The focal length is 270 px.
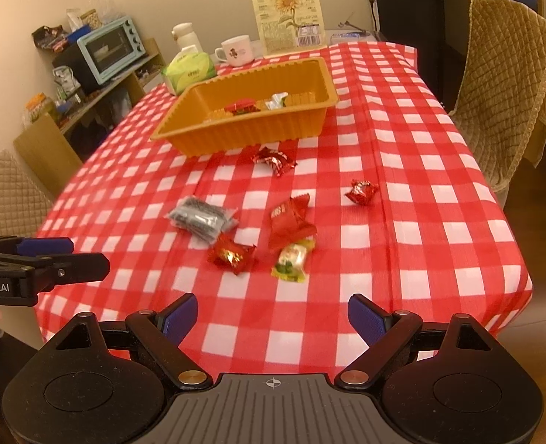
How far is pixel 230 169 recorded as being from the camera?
37.6cm

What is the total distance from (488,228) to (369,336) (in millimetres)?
225

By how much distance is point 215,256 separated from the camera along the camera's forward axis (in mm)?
276

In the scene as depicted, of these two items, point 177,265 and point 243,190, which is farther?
point 243,190

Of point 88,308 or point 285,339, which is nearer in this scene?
point 285,339

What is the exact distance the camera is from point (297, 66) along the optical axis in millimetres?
458

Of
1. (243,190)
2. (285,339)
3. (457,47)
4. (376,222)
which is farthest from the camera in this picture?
(457,47)

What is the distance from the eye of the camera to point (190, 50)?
65.7 cm

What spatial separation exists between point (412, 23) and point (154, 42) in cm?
139.7

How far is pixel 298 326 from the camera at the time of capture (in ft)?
0.719

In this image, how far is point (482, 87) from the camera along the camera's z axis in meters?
0.651

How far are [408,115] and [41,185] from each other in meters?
1.531

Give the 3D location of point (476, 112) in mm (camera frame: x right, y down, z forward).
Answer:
(728, -401, 736)

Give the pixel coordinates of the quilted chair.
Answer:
[509,86]

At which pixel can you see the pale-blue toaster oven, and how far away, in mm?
[108,51], 1088 mm

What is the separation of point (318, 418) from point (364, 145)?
35.5 centimetres

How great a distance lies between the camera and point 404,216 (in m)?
0.261

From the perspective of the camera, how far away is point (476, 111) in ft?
2.411

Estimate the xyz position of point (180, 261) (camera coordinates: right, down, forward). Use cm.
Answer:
(-10.1, 4.3, 28.8)
